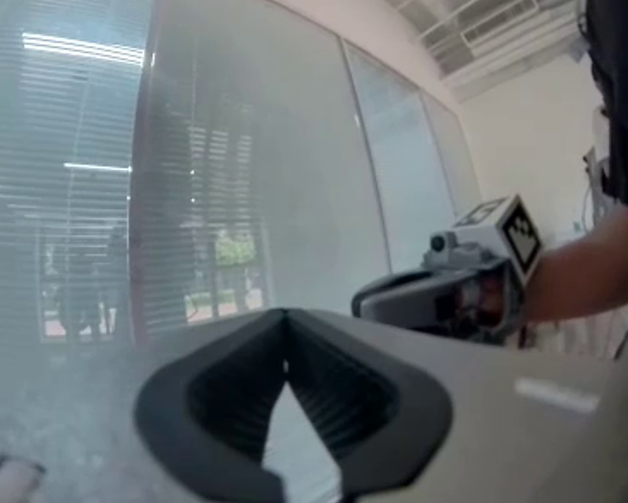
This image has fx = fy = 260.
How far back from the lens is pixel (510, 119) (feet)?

Looking through the camera, pixel (510, 119) is about 7.3ft away.

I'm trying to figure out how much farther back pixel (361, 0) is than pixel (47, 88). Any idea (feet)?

Depth-wise, pixel (361, 0) exceeds pixel (47, 88) by 3.5ft.

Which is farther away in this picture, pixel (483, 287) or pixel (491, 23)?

In this photo, of pixel (483, 287) and pixel (491, 23), the more distant one is pixel (491, 23).

